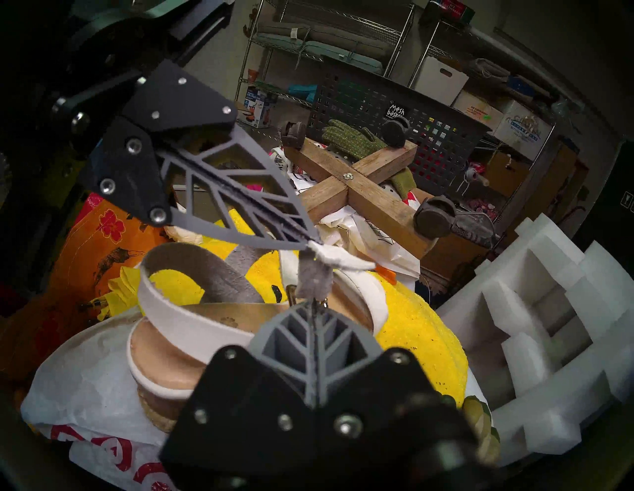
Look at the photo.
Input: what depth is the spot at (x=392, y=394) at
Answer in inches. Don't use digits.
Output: two inches
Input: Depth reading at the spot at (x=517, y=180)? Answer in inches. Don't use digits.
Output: sixty-seven inches
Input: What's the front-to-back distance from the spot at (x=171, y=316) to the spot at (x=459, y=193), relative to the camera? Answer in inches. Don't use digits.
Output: seventy-one inches
